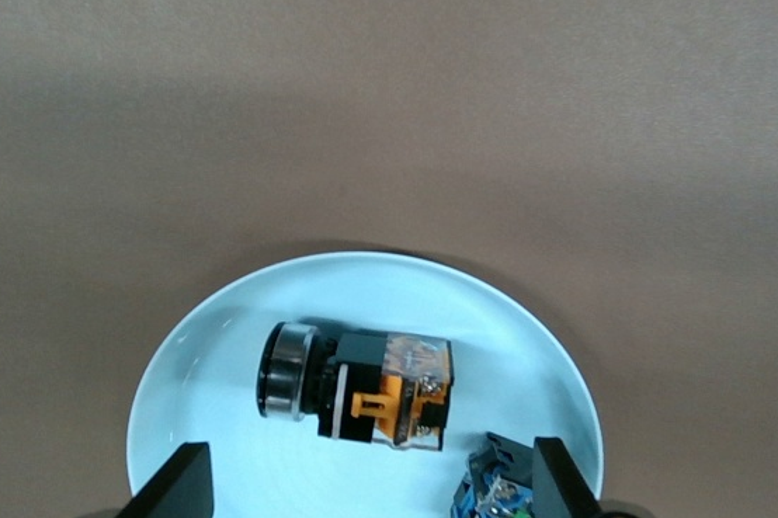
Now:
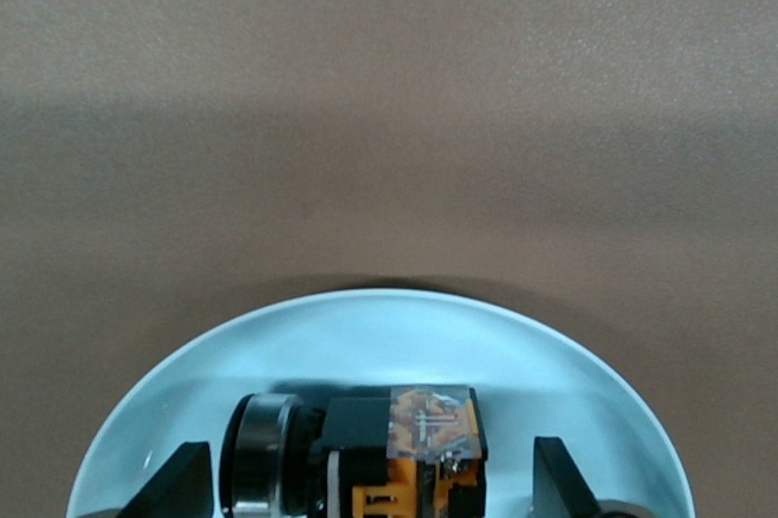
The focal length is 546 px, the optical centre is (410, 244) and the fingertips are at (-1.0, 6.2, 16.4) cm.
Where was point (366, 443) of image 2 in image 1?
[367, 362]
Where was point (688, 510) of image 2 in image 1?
[599, 457]
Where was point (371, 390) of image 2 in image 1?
[373, 332]
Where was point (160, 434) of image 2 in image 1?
[208, 346]
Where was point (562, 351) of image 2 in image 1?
[522, 323]
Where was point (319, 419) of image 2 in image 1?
[333, 345]
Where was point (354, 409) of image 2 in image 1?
[360, 342]
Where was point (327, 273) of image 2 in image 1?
[352, 238]
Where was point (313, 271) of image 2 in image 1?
[341, 236]
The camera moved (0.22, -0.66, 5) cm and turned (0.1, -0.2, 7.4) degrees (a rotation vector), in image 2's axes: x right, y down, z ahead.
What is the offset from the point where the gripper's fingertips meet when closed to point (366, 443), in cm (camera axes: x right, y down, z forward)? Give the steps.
Same point in image 1: (367, 362)
Lens distortion: small
With the camera's turn undone = (367, 362) rotated by (-0.1, 0.2, -7.4) degrees = (385, 367)
Parallax in y = 367 - 443 = -76 px
Pixels from centre = 367 - 244 = 123 px
Depth = (focal length × move down - pixels from centre × move ahead) / parallax = (546 × (-0.66) - 123 × 5) / (-76) = (-360.36 - 615) / (-76) = -975.36 / (-76) = 12.8 cm
Right of the camera = (x - centre x) × depth / focal length = (366 - 410) × 12.8 / 546 = -1.0 cm
Down from the camera = (y - centre y) × depth / focal length = (443 - 244) × 12.8 / 546 = 4.7 cm
From the fingertips = (right, down, depth) - fingertips = (-1.0, 4.7, 12.8) - (-1.0, 6.2, 16.4) = (0.0, -1.5, -3.6) cm
Between the fingers? no
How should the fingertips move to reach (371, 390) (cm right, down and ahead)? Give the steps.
Same point in image 1: (373, 332)
Lens distortion: small
With the camera's turn undone = (373, 332) rotated by (-0.1, 0.2, -7.4) degrees = (387, 337)
Parallax in y = 337 - 390 = -53 px
Pixels from centre = 337 - 244 = 93 px
Depth = (focal length × move down - pixels from centre × move ahead) / parallax = (546 × (-0.66) - 93 × 5) / (-53) = (-360.36 - 465) / (-53) = -825.36 / (-53) = 15.6 cm
Right of the camera = (x - centre x) × depth / focal length = (371 - 410) × 15.6 / 546 = -1.1 cm
Down from the camera = (y - centre y) × depth / focal length = (390 - 244) × 15.6 / 546 = 4.2 cm
From the fingertips = (right, down, depth) - fingertips = (-1.1, 4.2, 15.6) - (-1.0, 6.2, 16.4) = (-0.1, -2.0, -0.8) cm
Between the fingers? no
